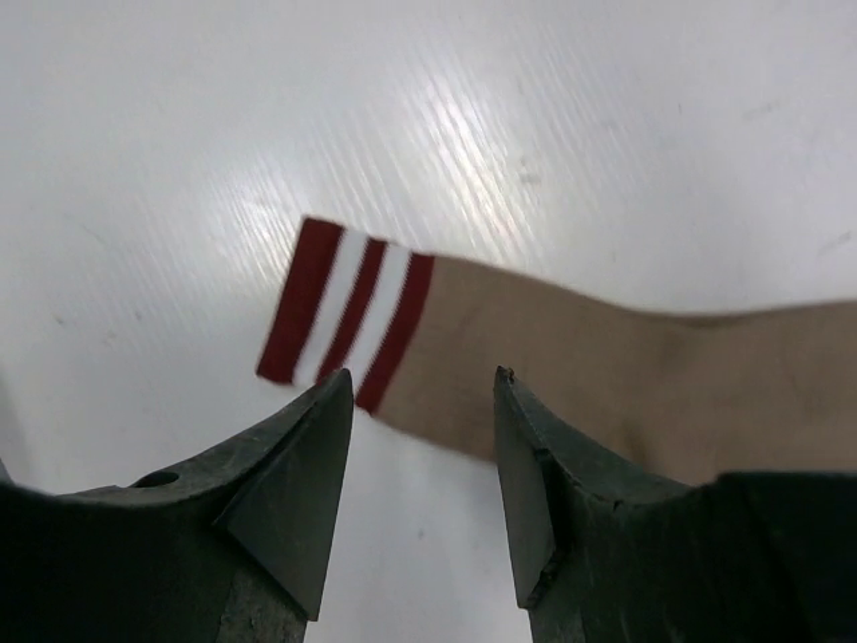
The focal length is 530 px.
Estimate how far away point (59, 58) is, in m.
0.227
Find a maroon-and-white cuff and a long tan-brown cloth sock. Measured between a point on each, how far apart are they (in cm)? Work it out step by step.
Maroon-and-white cuff: at (355, 291), depth: about 22.5 cm
Long tan-brown cloth sock: at (698, 398), depth: about 22.1 cm
Offset in the image plane: about 15.2 cm
Depth offset = 22.5 - 22.1 = 0.4 cm
Straight-line distance = sqrt(offset in the image plane^2 + depth offset^2) = sqrt(15.2^2 + 0.4^2) = 15.2 cm
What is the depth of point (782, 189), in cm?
22.0
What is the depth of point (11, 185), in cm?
23.1
